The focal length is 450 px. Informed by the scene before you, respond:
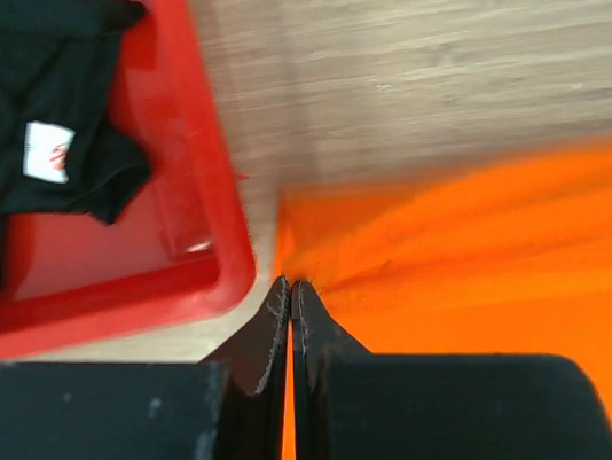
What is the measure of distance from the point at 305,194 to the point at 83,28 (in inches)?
5.65

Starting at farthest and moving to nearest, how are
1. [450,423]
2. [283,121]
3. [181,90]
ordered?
[283,121]
[181,90]
[450,423]

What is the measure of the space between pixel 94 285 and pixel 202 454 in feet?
0.90

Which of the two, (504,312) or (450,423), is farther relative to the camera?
(504,312)

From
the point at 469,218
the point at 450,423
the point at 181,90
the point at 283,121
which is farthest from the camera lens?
the point at 283,121

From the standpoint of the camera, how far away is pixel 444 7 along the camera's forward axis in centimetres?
24.7

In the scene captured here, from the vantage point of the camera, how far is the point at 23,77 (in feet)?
0.79

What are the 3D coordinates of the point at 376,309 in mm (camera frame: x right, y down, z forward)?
(39, 44, 248)

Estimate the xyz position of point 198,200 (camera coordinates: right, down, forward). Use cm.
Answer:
(-6.4, -1.8, 26.8)

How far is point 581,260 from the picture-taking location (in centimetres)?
23.6

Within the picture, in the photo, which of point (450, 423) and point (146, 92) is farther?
point (146, 92)

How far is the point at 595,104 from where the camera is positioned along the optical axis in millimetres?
243

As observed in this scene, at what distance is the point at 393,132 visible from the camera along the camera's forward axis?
25.5cm

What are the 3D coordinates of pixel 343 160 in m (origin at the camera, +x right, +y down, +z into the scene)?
(0.021, -0.040, 0.259)

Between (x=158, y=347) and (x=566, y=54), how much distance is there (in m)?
0.29

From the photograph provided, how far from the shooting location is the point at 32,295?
0.28 metres

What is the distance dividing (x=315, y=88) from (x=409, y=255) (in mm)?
108

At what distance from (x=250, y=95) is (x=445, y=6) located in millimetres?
118

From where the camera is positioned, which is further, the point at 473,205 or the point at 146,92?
the point at 146,92

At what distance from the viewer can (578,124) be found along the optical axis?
0.803 feet

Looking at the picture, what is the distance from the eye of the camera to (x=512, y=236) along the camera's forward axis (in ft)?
0.78

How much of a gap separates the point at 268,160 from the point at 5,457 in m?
0.24

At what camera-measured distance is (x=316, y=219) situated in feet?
0.85
